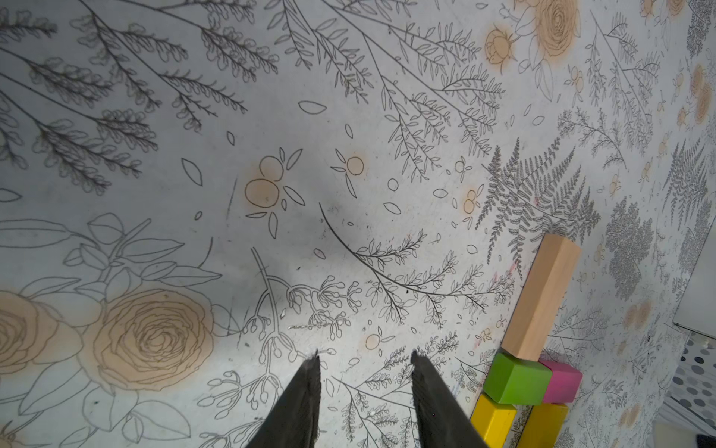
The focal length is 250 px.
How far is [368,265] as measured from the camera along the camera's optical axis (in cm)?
12.8

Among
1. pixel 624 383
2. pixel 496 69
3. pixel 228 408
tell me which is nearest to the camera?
pixel 228 408

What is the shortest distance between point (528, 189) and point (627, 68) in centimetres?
13.6

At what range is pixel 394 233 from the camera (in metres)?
0.131

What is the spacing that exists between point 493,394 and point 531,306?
2.63 inches

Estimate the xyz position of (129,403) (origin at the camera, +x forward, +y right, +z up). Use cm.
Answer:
(9.4, -8.7, -6.2)

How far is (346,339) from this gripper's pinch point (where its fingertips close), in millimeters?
36

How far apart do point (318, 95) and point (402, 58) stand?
0.147ft

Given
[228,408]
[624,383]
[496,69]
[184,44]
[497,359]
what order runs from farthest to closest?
[624,383], [497,359], [496,69], [228,408], [184,44]

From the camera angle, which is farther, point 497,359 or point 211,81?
point 497,359

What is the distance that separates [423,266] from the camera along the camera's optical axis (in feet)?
0.473

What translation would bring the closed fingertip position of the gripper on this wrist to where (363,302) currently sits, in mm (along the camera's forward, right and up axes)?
(36, 1, 13)

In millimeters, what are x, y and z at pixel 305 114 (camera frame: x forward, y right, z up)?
(103, -23, 42)

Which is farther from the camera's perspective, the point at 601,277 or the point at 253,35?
the point at 601,277

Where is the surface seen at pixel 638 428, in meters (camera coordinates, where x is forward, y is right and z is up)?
(0.404, 0.447, -0.307)

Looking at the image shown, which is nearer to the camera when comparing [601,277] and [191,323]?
[191,323]

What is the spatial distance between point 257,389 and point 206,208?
0.260ft

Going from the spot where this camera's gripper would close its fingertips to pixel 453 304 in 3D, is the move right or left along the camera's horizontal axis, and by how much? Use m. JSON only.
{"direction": "right", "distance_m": 0.059}

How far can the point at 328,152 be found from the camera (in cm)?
10.9

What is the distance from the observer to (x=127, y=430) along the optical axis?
0.312ft

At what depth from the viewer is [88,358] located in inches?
3.40

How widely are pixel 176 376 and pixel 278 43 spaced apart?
126 mm

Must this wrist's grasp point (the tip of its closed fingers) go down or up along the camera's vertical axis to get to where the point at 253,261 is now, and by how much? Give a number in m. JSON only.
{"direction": "up", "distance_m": 0.036}

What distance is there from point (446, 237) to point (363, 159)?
0.068m

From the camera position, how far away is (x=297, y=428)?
0.067 metres

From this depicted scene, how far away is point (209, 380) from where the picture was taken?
0.105 metres

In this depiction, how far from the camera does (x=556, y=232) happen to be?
0.647 feet
